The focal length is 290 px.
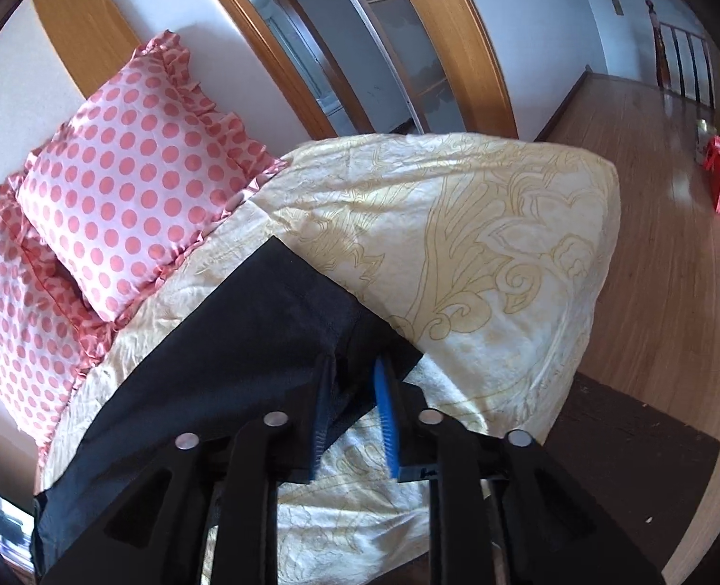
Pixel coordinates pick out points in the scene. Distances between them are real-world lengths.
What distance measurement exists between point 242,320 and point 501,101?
1.456 m

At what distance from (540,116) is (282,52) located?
1581mm

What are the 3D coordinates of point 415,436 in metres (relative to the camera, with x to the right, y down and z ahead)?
(0.015, 0.038, 0.071)

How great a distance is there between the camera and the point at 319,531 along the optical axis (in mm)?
92

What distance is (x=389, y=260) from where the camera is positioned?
0.179 meters

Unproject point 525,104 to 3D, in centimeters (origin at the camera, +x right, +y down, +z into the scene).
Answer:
(88.8, -99.6, 113.9)

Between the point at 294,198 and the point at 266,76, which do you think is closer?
the point at 294,198

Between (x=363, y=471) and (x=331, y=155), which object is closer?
(x=363, y=471)

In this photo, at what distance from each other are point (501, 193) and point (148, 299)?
0.475 meters

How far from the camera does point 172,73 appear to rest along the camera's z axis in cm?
34.9

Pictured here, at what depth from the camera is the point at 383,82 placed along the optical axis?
2.000 m

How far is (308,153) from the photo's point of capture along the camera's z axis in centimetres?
40.7

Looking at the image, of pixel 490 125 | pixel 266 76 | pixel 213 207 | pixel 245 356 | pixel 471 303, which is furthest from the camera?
pixel 490 125

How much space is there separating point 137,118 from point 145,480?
1.634 ft

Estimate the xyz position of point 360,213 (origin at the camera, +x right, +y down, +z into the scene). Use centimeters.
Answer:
(0.0, -6.2, 22.5)

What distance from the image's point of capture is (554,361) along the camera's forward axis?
10.7cm

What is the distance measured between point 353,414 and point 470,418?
51 mm

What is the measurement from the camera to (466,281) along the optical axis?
0.143 meters

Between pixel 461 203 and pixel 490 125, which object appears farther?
pixel 490 125

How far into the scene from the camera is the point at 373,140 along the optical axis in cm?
32.5

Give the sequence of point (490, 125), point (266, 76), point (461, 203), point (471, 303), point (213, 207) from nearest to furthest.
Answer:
point (471, 303), point (461, 203), point (213, 207), point (266, 76), point (490, 125)

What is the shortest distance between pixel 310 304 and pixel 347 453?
0.084 m

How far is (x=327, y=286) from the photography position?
0.559 ft
